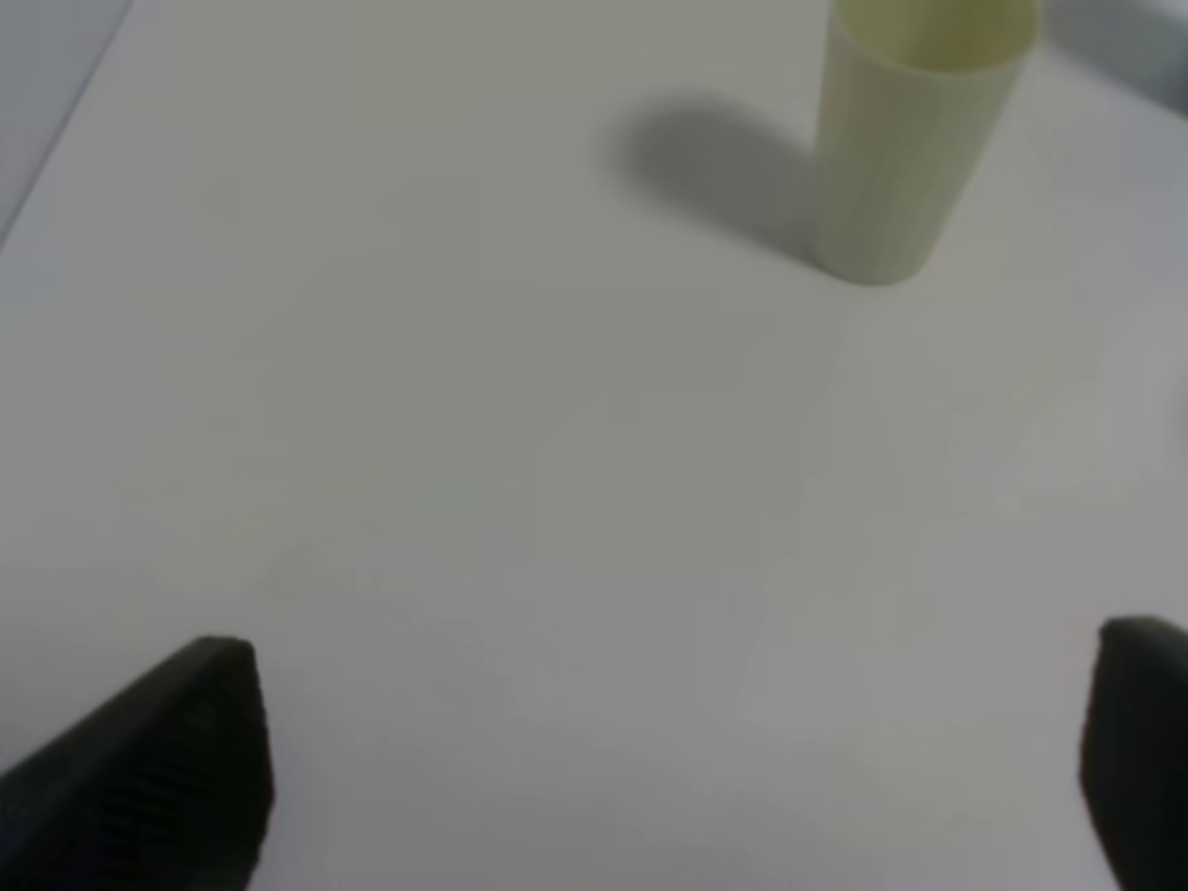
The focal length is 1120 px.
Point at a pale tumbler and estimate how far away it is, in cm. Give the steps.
Position in the image: (888, 166)
Edge pixels: (819, 126), (985, 146)
Span in pixels = sqrt((985 - 819)^2 + (146 - 126)^2) = 167 px
Actual span: about 4.9 cm
Distance = focal length * actual span / span in pixels = 1120 * 4.9 / 167 = 32.9 cm
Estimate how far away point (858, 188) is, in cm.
35.3
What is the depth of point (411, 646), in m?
0.316
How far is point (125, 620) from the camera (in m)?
0.317
